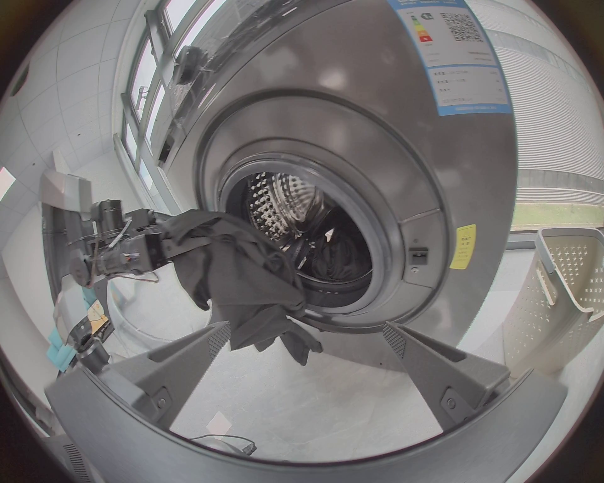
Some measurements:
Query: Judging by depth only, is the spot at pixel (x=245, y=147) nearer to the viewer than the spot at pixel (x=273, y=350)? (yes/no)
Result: yes
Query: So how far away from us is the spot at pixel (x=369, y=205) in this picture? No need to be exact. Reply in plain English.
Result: The depth is 16 centimeters.
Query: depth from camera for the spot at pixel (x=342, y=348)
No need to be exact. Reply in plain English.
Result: Estimated at 41 centimeters.
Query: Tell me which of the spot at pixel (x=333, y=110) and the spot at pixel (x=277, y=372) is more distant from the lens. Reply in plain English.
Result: I think the spot at pixel (x=277, y=372).
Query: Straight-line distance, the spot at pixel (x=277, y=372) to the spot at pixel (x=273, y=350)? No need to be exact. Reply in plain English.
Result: Approximately 10 centimeters.
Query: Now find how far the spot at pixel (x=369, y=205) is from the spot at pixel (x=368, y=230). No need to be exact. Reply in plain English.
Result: Estimated: 3 centimeters.
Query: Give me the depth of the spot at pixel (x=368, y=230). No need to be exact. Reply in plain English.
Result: Roughly 17 centimeters from the viewpoint.
